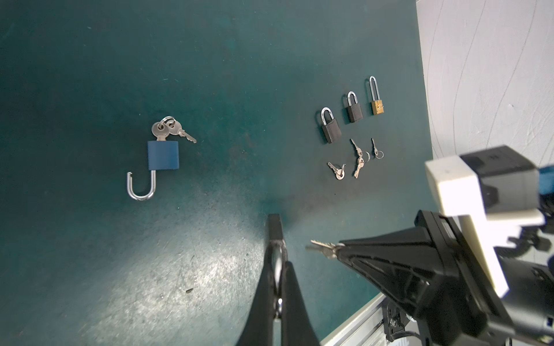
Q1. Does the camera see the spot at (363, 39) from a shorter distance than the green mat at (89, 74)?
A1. nope

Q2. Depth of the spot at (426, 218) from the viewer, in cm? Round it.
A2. approx. 19 cm

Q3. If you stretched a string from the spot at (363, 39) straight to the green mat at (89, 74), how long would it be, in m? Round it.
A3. approx. 0.45 m

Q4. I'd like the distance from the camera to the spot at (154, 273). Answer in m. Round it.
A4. approx. 0.17 m

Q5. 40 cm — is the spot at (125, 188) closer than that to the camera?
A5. yep

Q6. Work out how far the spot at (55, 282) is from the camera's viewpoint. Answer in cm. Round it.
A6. approx. 14 cm

